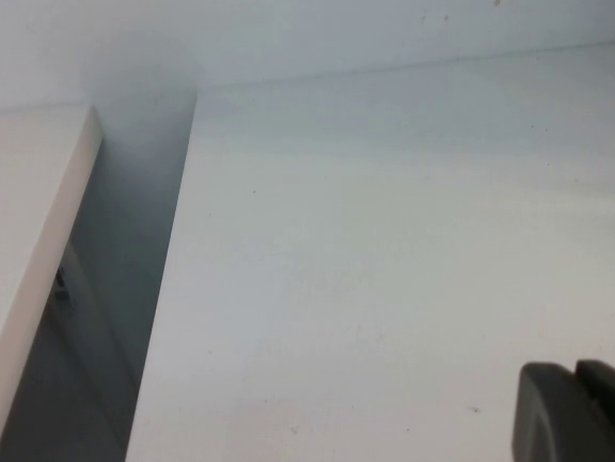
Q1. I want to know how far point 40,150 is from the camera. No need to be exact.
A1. 53 centimetres.

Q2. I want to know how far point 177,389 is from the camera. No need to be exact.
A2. 32 centimetres.

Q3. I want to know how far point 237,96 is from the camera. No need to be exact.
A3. 57 centimetres.

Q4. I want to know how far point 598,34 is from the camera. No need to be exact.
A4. 57 centimetres.

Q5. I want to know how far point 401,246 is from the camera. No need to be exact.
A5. 39 centimetres.

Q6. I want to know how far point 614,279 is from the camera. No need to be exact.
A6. 35 centimetres.

